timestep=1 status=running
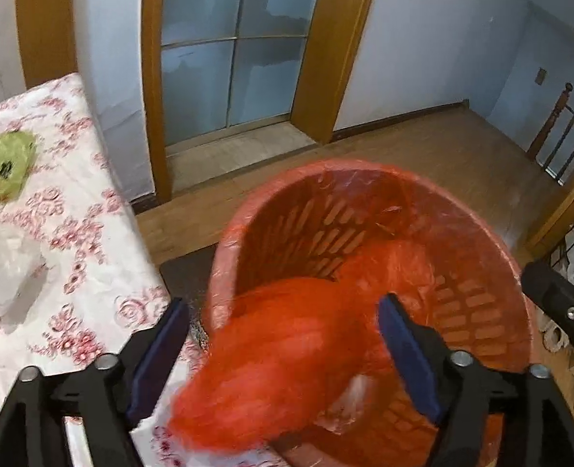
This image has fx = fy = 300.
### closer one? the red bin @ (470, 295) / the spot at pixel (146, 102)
the red bin @ (470, 295)

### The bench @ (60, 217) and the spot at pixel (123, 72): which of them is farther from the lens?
the spot at pixel (123, 72)

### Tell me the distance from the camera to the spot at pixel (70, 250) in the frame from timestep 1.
about 15.2 cm

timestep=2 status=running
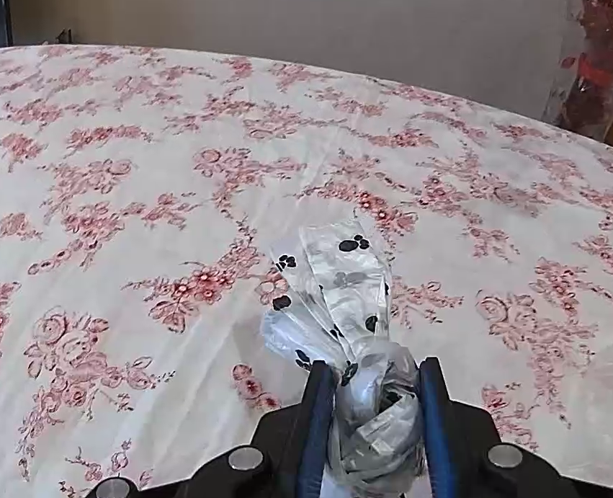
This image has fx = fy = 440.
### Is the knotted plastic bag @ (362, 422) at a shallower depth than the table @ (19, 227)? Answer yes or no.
yes

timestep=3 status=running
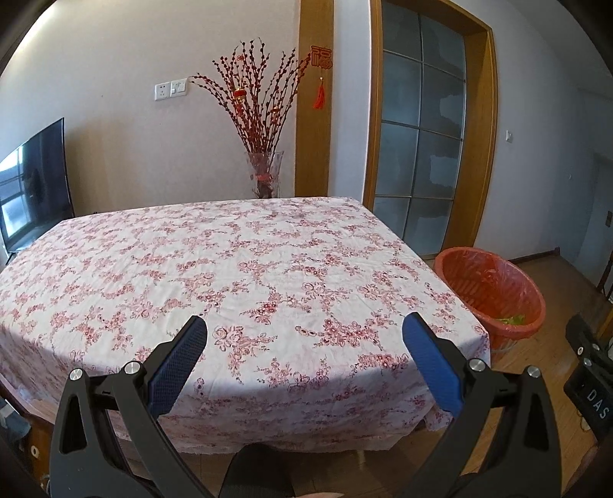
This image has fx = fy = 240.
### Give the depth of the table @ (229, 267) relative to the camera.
about 36.5 cm

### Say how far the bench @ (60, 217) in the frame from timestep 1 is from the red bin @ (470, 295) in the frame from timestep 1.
about 38.1 cm

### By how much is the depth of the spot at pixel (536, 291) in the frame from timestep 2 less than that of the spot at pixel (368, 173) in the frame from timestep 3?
92.4 cm

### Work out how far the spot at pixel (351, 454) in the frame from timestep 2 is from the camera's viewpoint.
about 9.6 cm

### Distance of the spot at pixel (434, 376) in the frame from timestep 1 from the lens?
about 6.7 cm

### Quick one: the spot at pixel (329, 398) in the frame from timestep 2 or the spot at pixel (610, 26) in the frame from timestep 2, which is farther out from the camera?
the spot at pixel (610, 26) in the frame from timestep 2

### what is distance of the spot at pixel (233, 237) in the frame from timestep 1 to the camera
about 19.6 cm

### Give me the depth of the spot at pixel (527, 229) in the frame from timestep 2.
about 25.1 cm

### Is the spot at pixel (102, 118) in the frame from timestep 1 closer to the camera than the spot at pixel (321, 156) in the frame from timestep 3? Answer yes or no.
yes

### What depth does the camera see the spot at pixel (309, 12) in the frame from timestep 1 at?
about 124.9 cm

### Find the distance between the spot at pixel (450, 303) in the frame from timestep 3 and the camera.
about 29.7 cm

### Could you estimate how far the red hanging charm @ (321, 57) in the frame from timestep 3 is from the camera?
about 44.3 cm

